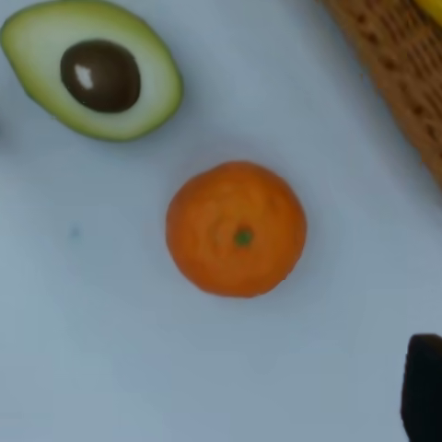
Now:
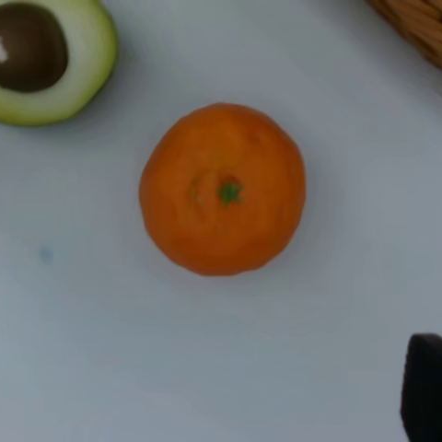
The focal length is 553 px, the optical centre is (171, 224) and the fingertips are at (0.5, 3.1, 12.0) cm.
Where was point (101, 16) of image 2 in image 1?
[174, 70]
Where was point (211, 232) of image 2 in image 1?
[221, 264]
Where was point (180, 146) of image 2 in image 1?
[212, 190]
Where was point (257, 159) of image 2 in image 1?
[271, 219]
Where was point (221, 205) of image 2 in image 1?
[234, 246]
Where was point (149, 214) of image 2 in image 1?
[173, 234]
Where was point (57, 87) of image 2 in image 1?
[124, 115]
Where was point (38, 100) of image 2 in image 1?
[105, 120]
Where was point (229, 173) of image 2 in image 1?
[247, 223]
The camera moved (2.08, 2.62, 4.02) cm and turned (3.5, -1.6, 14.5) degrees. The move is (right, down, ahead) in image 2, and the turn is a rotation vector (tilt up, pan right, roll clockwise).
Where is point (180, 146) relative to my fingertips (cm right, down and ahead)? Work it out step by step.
Match in image 1: (212, 190)
Lens distortion: small
Without the rotation = (212, 190) rotated by (-3.5, 1.6, -14.5) degrees = (222, 212)
Shift in y = 212 - 146 = 66 px
Pixels from centre = 212 - 224 = -12 px
Depth = (focal length × move down - pixels from centre × move ahead) / shift = (553 × 2.62 - (-12) × 4.02) / 66 = (1448.86 - (-48.24)) / 66 = 1497.1 / 66 = 22.7 cm
Right of the camera = (x - centre x) × depth / focal length = (180 - 171) × 22.7 / 553 = 0.4 cm
Down from the camera = (y - centre y) × depth / focal length = (146 - 224) × 22.7 / 553 = -3.2 cm
From the fingertips = (right, down, depth) - fingertips = (0.4, -3.2, 22.7) - (0.5, 3.1, 12.0) = (-0.1, -6.3, 10.7) cm
Between the fingers? no
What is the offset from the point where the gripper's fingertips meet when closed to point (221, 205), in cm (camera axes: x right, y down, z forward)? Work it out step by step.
Match in image 1: (234, 246)
Lens distortion: small
Without the rotation = (234, 246) rotated by (-3.5, 1.6, -14.5) degrees = (258, 261)
Shift in y = 261 - 205 = 56 px
Pixels from centre = 261 - 224 = 37 px
Depth = (focal length × move down - pixels from centre × move ahead) / shift = (553 × 2.62 - 37 × 4.02) / 56 = (1448.86 - 148.74) / 56 = 1300.12 / 56 = 23.2 cm
Right of the camera = (x - centre x) × depth / focal length = (221 - 171) × 23.2 / 553 = 2.1 cm
Down from the camera = (y - centre y) × depth / focal length = (205 - 224) × 23.2 / 553 = -0.8 cm
From the fingertips = (right, down, depth) - fingertips = (2.1, -0.8, 23.2) - (0.5, 3.1, 12.0) = (1.6, -3.9, 11.2) cm
Between the fingers? no
